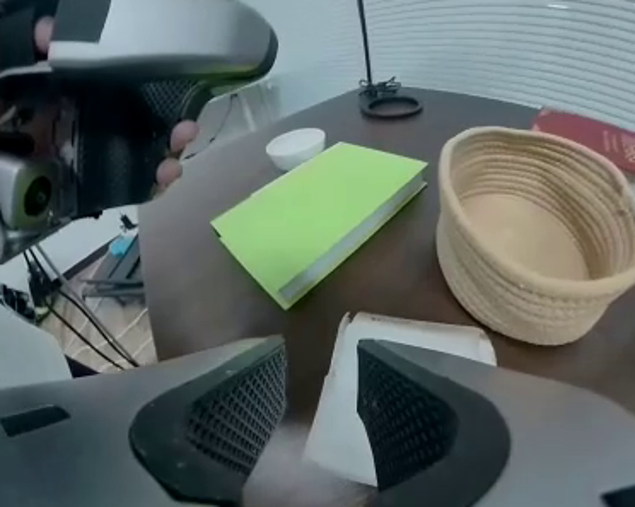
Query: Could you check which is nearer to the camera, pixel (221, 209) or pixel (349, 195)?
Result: Looking at pixel (221, 209) and pixel (349, 195), the camera sits closer to pixel (349, 195).
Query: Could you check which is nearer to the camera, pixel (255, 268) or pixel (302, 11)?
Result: Looking at pixel (255, 268) and pixel (302, 11), the camera sits closer to pixel (255, 268).
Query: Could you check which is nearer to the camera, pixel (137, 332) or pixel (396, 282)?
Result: Looking at pixel (137, 332) and pixel (396, 282), the camera sits closer to pixel (396, 282).
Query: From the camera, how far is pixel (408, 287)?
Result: Pixel (408, 287) has a depth from the camera of 224 millimetres.
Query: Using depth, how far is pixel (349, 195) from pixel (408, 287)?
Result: The distance from pixel (349, 195) to pixel (408, 287) is 124 millimetres.
